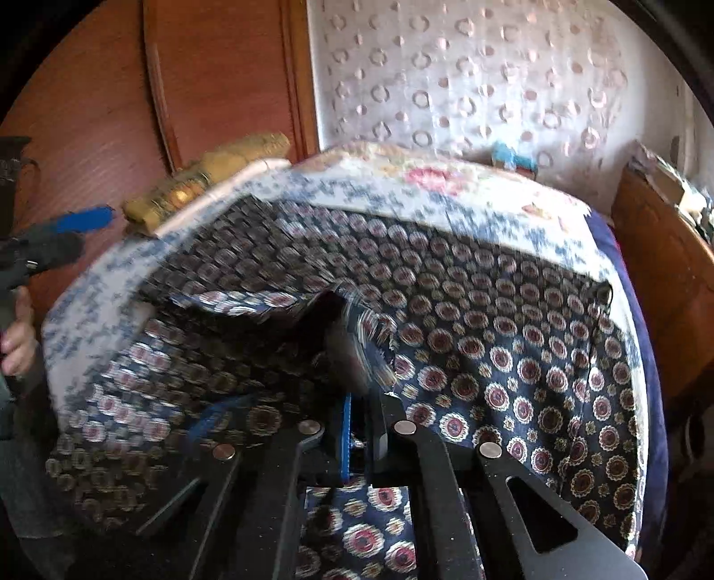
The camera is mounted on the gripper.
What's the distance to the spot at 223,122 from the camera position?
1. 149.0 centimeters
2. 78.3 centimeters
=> 2.
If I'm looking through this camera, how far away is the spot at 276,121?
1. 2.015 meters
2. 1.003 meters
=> 2.
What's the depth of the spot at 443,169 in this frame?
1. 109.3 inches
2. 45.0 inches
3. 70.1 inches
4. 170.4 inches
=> 2.
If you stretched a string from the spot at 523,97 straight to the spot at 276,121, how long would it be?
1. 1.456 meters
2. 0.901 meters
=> 1.
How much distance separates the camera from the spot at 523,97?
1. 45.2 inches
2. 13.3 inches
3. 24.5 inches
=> 1.
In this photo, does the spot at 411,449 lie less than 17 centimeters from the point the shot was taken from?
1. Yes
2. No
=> 1.
